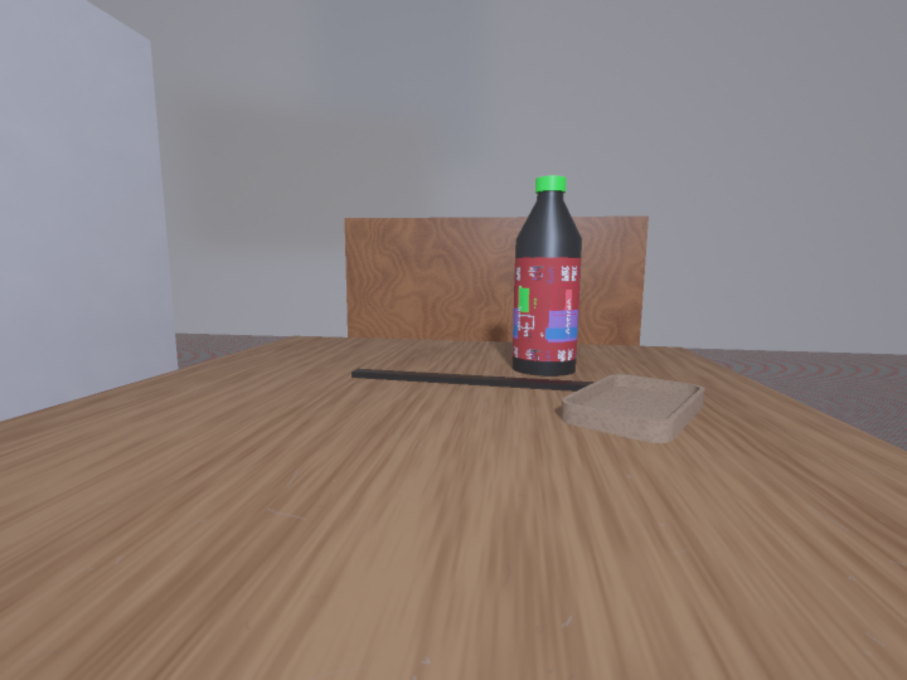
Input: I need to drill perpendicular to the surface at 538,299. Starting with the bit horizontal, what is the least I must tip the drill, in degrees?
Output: 0 deg.
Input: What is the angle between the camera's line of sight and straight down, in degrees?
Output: 81 deg.
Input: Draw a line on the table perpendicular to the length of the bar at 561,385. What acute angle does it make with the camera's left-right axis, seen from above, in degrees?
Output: 78 deg.
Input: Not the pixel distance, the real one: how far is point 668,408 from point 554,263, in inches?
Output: 7 inches.
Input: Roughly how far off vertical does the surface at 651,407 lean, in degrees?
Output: 90 deg.
